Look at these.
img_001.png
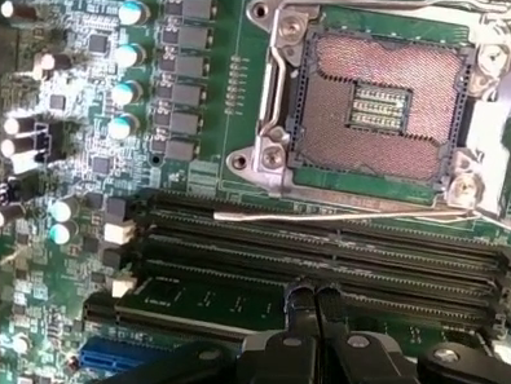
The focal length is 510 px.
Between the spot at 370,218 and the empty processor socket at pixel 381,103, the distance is 1.7 in.
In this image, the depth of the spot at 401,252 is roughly 7.6 in.
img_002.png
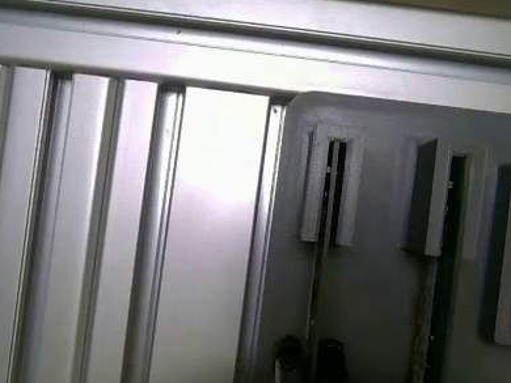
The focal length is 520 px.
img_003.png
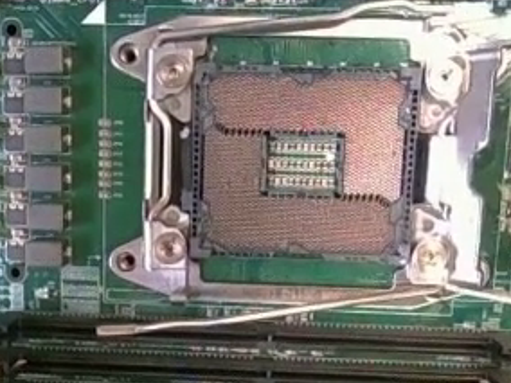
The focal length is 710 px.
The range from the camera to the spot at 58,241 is 7.4 in.
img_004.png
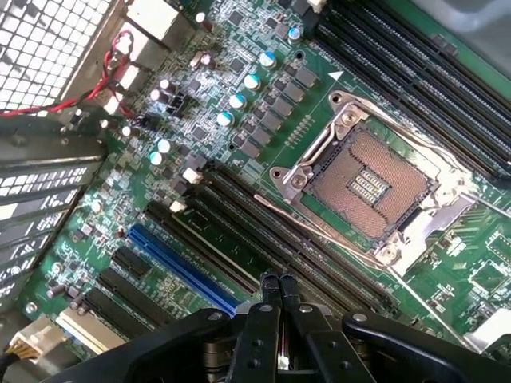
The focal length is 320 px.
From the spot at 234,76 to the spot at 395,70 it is 3.6 in.
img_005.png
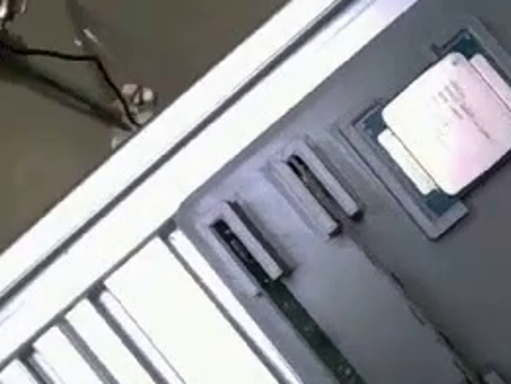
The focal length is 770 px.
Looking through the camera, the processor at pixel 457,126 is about 11.1 in away.
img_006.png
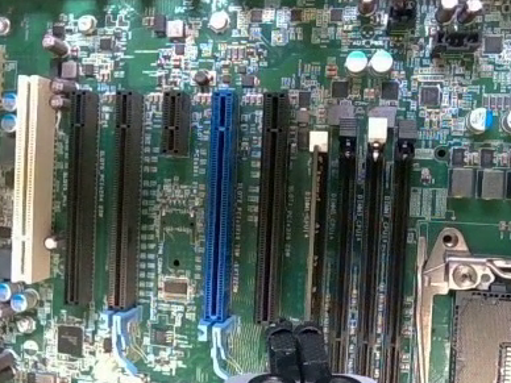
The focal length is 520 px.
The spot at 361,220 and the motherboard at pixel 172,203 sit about 3.0 in from each other.
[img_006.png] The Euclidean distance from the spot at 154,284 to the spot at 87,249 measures 1.3 in.
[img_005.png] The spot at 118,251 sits 12.5 in from the camera.
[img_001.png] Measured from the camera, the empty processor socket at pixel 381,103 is 7.1 in away.
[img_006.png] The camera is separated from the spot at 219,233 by 8.0 in.
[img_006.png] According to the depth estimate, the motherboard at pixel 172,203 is 8.5 in from the camera.
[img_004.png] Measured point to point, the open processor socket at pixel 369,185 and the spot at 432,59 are 3.0 in apart.
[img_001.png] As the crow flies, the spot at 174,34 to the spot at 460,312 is 5.9 in.
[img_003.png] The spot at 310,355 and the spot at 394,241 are 1.5 in apart.
